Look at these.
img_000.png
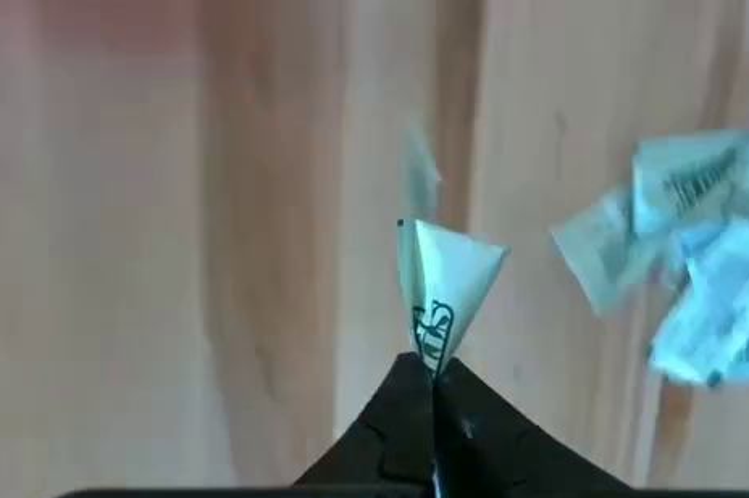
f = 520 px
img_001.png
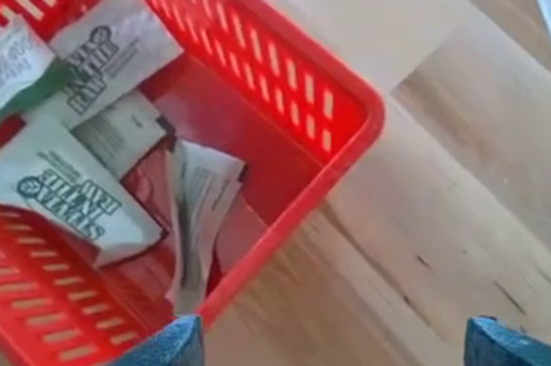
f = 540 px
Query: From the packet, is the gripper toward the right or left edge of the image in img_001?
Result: right
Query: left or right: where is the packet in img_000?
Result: right
